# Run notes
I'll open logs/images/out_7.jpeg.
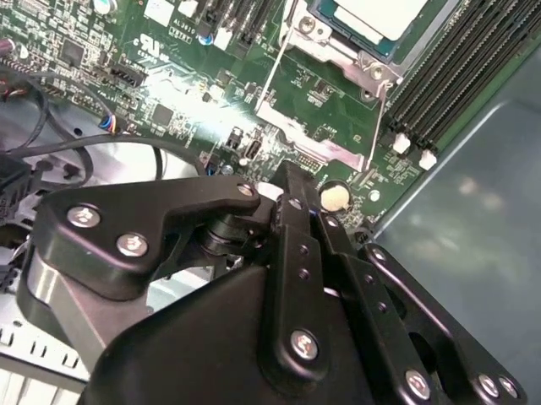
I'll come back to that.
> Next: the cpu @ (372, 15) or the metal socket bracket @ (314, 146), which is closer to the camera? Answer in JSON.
{"estimate": "cpu"}
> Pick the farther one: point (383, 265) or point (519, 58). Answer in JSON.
{"estimate": "point (519, 58)"}
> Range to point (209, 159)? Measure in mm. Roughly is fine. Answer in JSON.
{"estimate_mm": 221}
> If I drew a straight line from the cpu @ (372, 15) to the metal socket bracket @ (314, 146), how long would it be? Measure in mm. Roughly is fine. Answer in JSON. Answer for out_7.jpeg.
{"estimate_mm": 78}
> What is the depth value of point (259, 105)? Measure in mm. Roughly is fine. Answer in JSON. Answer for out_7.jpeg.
{"estimate_mm": 201}
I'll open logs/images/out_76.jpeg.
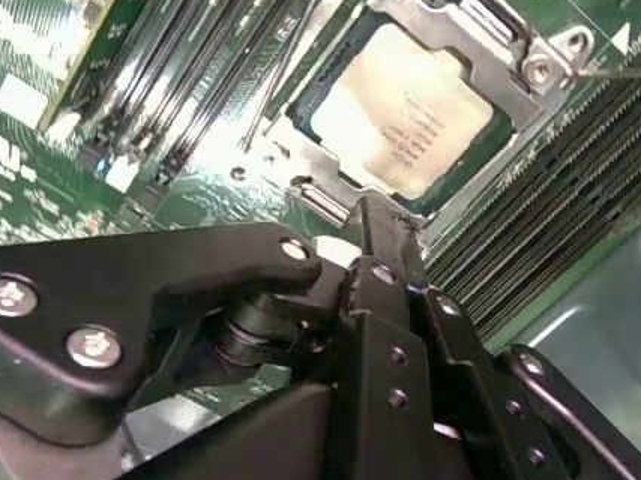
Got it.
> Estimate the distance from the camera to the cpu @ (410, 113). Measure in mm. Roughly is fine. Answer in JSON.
{"estimate_mm": 177}
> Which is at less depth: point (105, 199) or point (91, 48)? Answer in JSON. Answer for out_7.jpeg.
{"estimate": "point (105, 199)"}
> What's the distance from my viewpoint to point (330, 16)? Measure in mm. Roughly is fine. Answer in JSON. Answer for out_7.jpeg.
{"estimate_mm": 172}
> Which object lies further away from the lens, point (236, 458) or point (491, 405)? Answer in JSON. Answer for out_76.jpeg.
{"estimate": "point (491, 405)"}
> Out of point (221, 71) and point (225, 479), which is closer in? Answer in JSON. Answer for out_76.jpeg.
{"estimate": "point (225, 479)"}
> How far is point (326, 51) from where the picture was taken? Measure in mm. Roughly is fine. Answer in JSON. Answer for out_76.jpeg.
{"estimate_mm": 175}
